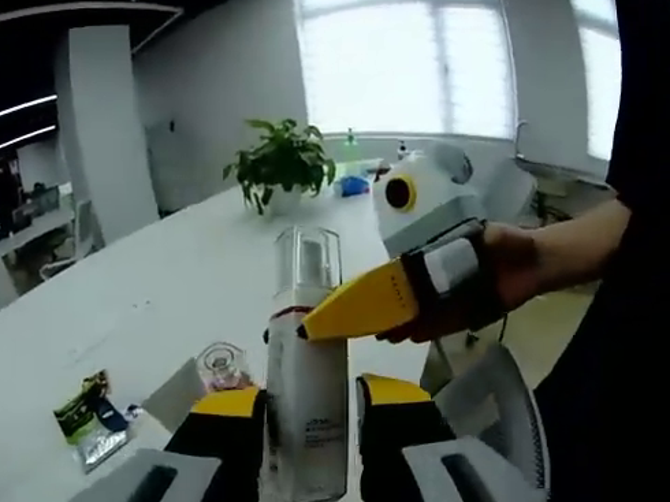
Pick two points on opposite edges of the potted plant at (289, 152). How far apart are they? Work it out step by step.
Actual span ~ 35.1 cm
Opposite edges: (238, 181), (321, 136)
Span in pixels = sqrt((321 - 238)**2 + (181 - 136)**2) = 94 px
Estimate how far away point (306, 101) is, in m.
2.302
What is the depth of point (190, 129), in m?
3.006
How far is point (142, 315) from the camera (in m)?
0.583
